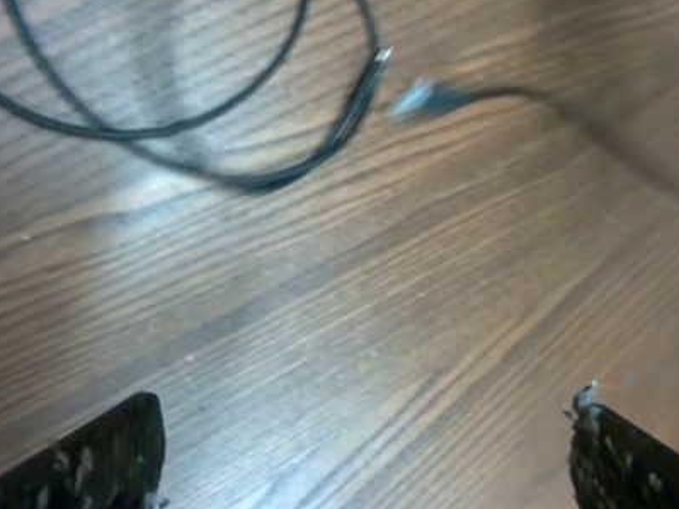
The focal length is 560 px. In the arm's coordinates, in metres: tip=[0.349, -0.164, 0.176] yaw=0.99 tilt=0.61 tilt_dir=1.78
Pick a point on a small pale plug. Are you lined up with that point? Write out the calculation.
Small pale plug: pixel (410, 97)
Going straight down, the gripper lands at: (199, 286)
Error right in the picture ≈ 0.112 m
Error up in the picture ≈ 0.100 m
Picture right, in the arm's axes = (cos(yaw), sin(yaw)) = (cos(0.99), sin(0.99)) = (0.549, 0.836)
Picture up, in the arm's axes = (-sin(yaw), cos(yaw)) = (-0.836, 0.549)
Move = error right * picture right + error up * picture up = 0.112 * (0.549, 0.836) + 0.100 * (-0.836, 0.549) = (-0.022, 0.149) m
New position = tip + move = (0.349, -0.164) + (-0.022, 0.149) = (0.327, -0.015) m
Distance to move = sqrt((-0.022)^2 + 0.149^2) = 0.151 m
Lined up (within 0.02 m)? 0.151 >= 0.02, so no
